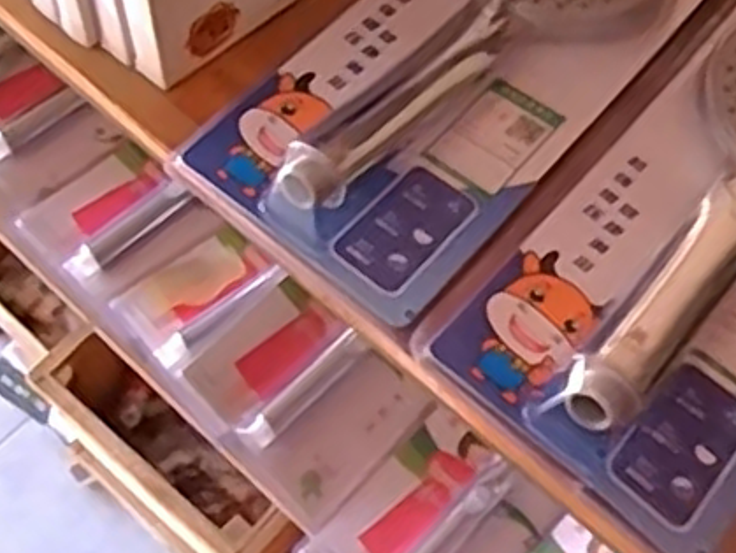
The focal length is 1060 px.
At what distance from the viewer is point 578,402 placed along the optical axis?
1.249 ft

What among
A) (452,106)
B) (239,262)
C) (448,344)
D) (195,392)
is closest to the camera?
(448,344)

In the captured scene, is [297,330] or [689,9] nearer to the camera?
[689,9]

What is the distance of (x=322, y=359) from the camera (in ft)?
2.937

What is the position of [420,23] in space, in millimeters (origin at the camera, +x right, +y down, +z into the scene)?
(26, -124, 513)

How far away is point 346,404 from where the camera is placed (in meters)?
0.906

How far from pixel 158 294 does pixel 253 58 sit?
499 millimetres

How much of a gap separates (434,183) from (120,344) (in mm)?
566

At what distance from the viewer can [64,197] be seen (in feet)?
3.324

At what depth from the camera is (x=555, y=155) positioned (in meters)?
0.478

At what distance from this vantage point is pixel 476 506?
882 mm

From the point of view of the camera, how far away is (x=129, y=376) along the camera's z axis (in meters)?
1.290

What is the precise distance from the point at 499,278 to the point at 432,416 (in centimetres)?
51.1

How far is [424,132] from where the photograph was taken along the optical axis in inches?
18.59

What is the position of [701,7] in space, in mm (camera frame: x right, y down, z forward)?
(170, -137, 528)

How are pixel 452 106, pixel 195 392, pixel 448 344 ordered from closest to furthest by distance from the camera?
pixel 448 344 → pixel 452 106 → pixel 195 392

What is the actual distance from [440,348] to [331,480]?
50.4 centimetres

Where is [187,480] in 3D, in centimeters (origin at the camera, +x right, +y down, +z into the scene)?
(-21.2, 23.9, 127.8)

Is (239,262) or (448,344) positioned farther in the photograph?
(239,262)

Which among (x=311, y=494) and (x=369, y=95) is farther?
(x=311, y=494)

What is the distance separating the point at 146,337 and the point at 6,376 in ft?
2.270

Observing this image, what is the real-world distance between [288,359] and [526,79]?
1.478 feet

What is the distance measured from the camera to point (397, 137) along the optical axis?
45.2cm
